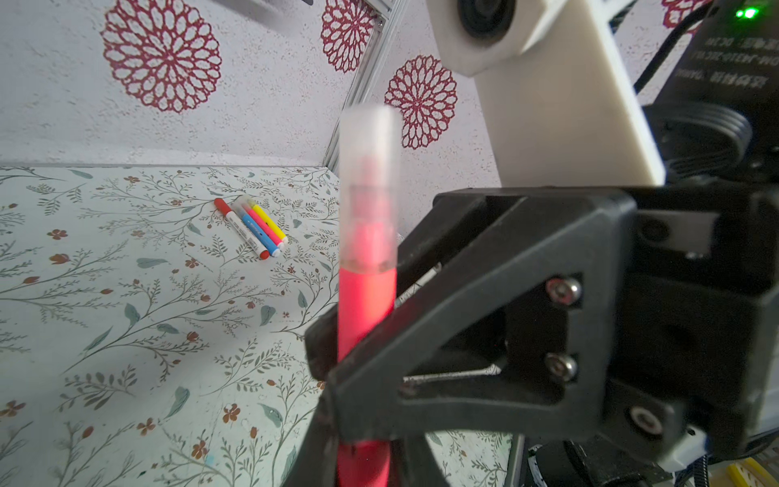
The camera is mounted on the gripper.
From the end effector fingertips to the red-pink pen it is 0.053 m.
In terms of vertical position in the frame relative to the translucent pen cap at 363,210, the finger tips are further down.
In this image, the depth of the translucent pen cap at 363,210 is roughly 0.067 m.
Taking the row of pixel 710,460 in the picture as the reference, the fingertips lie above it.
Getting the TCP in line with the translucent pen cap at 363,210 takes 0.000 m left and 0.064 m up.
